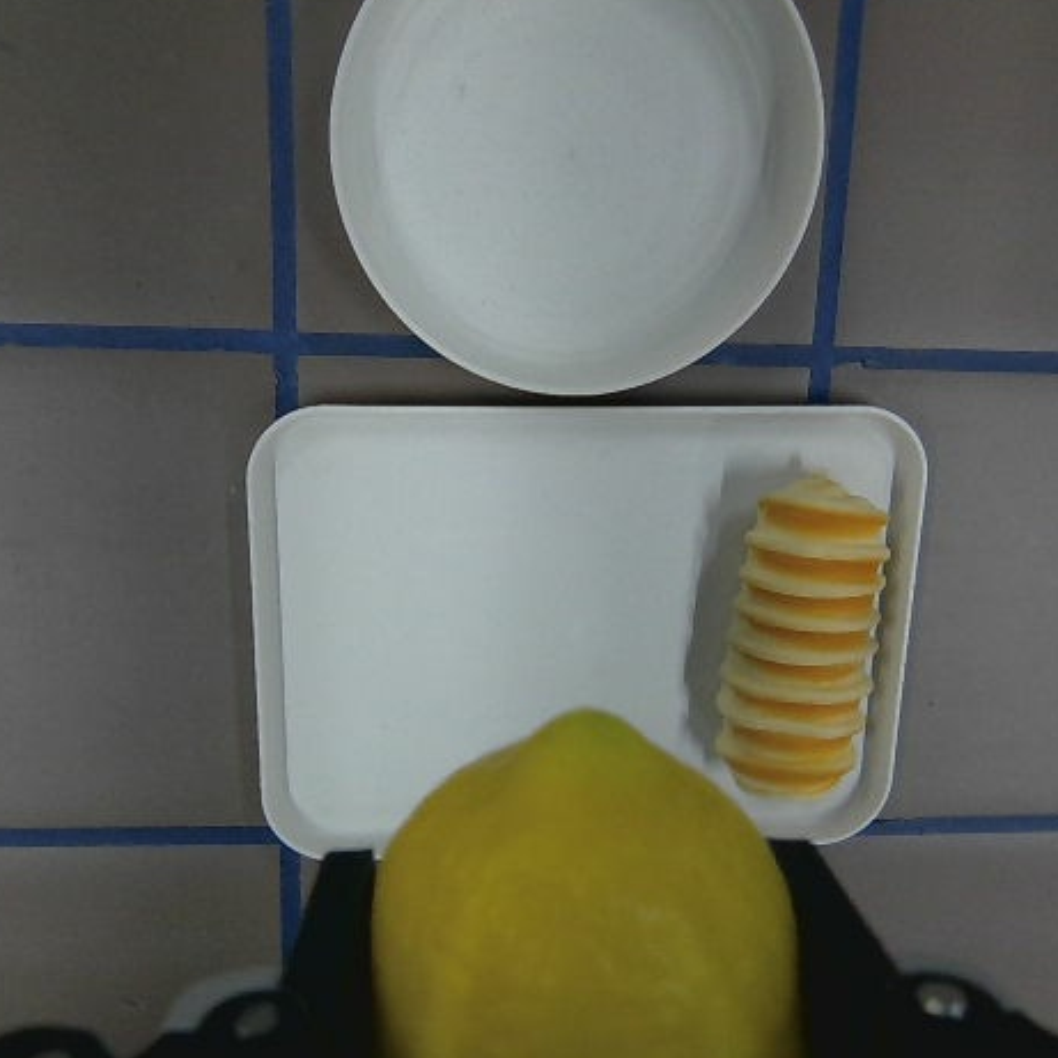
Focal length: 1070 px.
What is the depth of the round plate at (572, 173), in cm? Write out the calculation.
Real span ≈ 19.5 cm
Edge pixels: (333, 181), (818, 181)
Apparent span = 818 - 333 = 485 px
Depth = focal length × real span / apparent span = 1070 × 19.5 / 485 = 43.0 cm
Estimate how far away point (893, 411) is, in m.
0.486
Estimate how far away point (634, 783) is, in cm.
13.7
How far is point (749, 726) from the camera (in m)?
0.480
